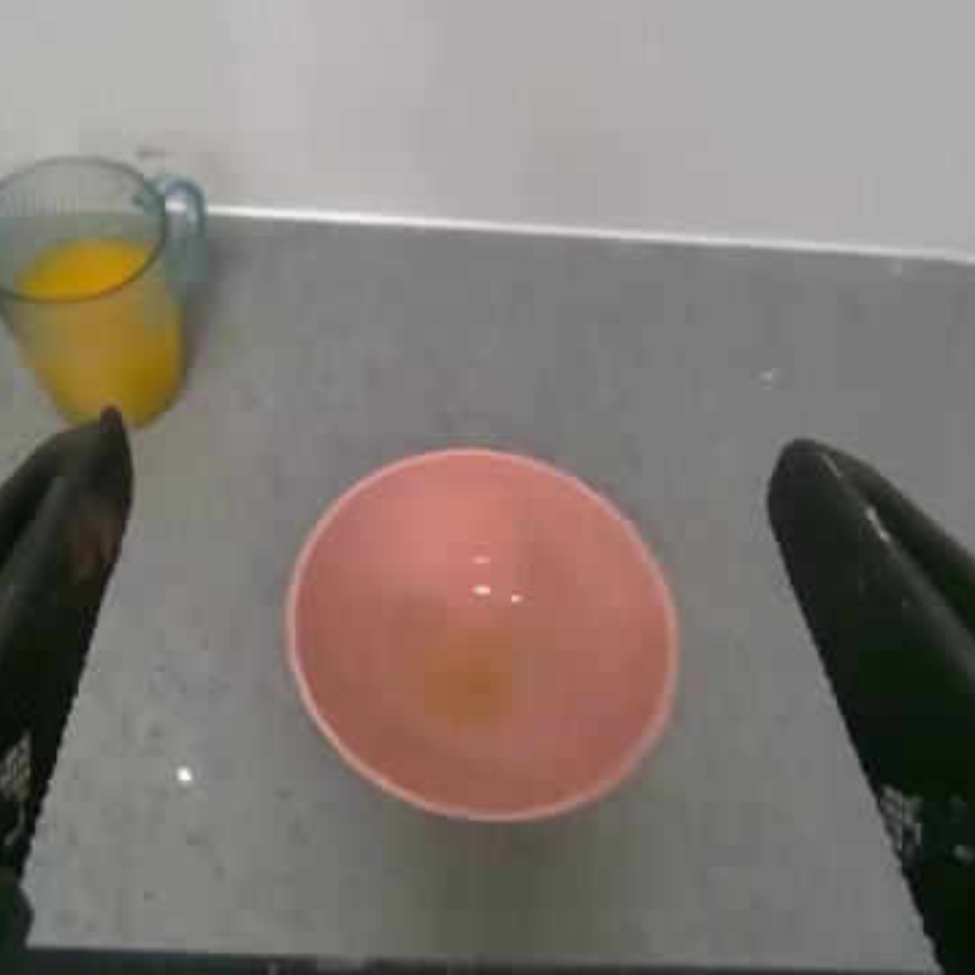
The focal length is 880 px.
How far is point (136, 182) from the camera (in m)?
0.397
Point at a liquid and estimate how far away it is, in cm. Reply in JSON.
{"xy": [101, 342], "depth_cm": 38.2}
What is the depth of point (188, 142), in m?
0.486
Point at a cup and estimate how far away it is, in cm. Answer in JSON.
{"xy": [85, 231], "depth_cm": 41.0}
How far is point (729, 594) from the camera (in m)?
0.421
